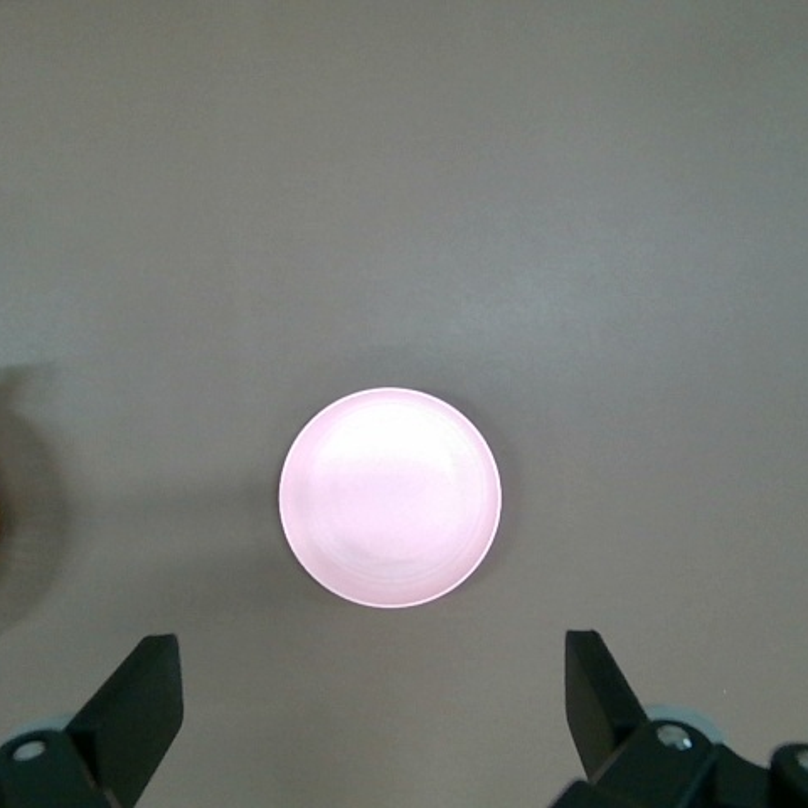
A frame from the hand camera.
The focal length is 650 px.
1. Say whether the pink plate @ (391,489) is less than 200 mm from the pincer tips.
no
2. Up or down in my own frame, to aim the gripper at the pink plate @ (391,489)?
down
